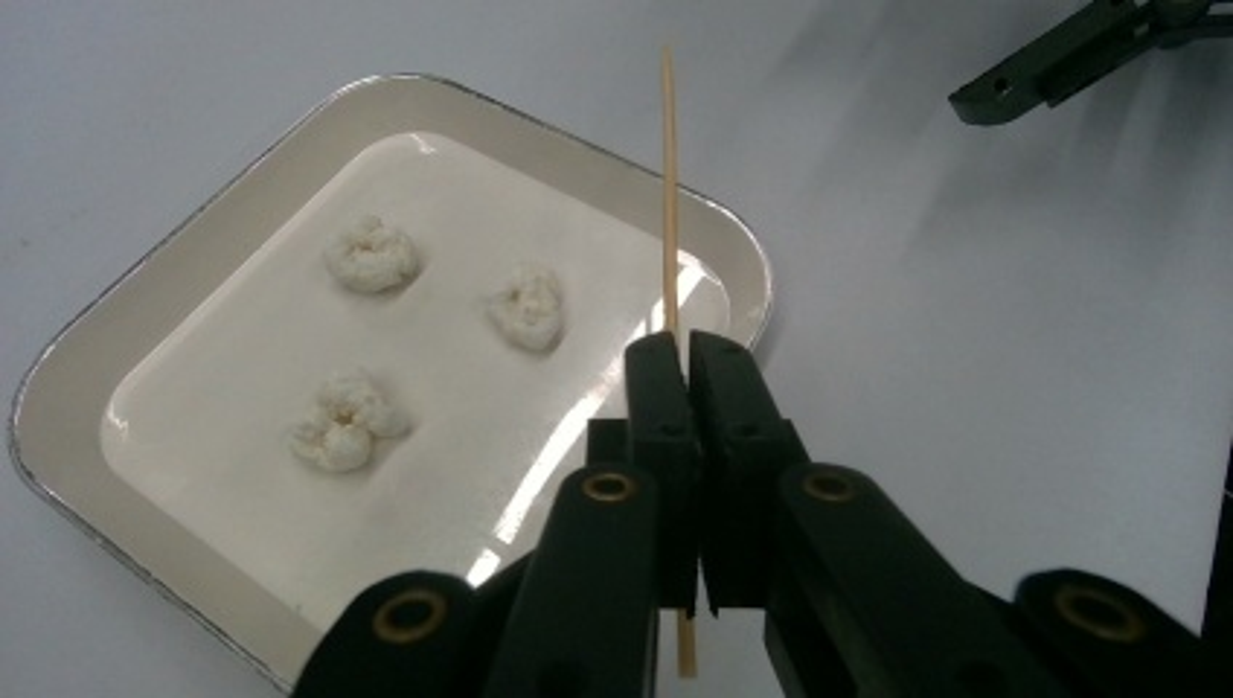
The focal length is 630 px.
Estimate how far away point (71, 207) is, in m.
0.199
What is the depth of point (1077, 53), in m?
0.150
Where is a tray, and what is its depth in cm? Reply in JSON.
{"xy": [164, 396], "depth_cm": 16.8}
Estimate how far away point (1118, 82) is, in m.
0.222
